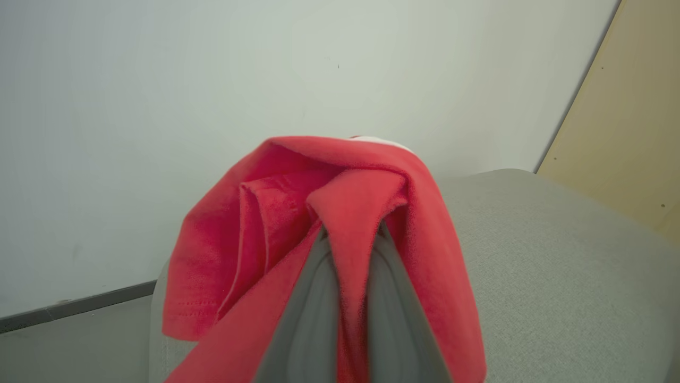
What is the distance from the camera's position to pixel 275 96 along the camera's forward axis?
568 mm

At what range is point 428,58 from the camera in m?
0.636

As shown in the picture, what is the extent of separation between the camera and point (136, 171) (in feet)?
1.742

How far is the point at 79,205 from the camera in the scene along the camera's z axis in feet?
1.693

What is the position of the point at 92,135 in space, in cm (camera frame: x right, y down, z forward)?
(-45.2, -14.1, 46.6)

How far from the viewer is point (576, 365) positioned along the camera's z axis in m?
0.288

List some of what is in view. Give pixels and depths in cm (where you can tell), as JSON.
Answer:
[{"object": "red cloth", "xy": [276, 234]}, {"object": "tan panel", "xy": [627, 132], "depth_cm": 79.3}, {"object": "seat", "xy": [557, 266], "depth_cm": 40.2}]

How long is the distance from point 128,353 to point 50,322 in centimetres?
23.2

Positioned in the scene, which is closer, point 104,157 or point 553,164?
point 104,157

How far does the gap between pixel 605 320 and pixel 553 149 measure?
0.894 metres

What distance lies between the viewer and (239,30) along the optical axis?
1.563 feet

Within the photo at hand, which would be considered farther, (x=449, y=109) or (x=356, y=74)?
(x=449, y=109)

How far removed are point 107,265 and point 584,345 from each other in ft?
2.951

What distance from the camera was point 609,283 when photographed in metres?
0.381

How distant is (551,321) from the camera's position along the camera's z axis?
328mm

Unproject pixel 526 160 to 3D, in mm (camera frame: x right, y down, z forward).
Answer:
(728, -204, 1014)

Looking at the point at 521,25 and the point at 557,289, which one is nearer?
the point at 557,289

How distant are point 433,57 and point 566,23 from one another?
0.455 meters
